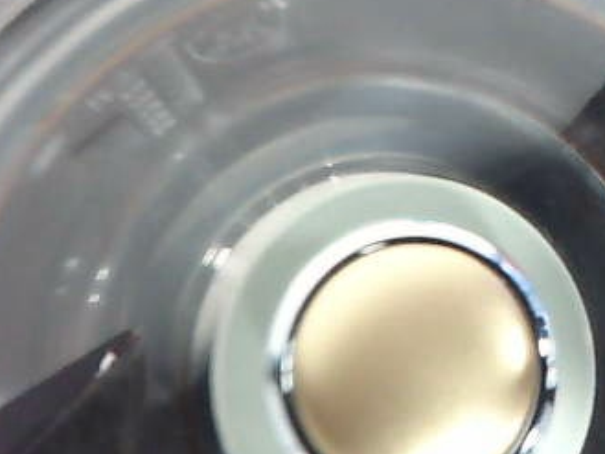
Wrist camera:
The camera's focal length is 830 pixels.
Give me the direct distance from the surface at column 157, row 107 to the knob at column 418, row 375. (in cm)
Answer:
12.9 cm.
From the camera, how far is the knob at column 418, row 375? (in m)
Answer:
0.131 m.
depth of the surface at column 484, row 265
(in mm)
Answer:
133 mm.
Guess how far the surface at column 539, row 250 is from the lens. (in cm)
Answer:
15.6 cm.
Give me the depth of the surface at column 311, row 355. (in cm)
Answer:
13.3 cm.
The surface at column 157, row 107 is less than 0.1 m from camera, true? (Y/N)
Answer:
N.
